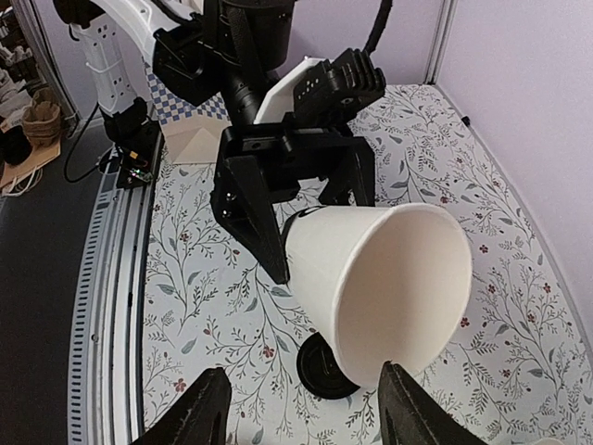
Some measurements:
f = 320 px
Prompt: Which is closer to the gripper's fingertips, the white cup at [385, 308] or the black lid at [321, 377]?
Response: white cup

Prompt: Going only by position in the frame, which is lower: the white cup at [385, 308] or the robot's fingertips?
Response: the robot's fingertips

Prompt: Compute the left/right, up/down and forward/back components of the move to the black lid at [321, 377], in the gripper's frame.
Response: 2.9 cm right, 23.8 cm down, 17.6 cm forward

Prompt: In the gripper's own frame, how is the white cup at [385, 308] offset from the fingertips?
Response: 5.4 cm right, 4.3 cm down, 8.4 cm forward

